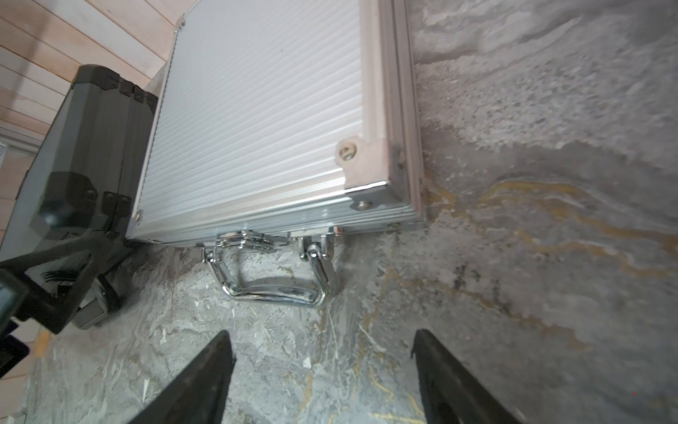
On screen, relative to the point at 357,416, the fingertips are higher.
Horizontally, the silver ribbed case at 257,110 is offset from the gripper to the left.
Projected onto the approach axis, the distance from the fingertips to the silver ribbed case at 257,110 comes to 7.7 cm.
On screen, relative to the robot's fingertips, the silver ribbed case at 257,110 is higher.
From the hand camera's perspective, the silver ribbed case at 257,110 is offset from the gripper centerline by 7.5 cm up.
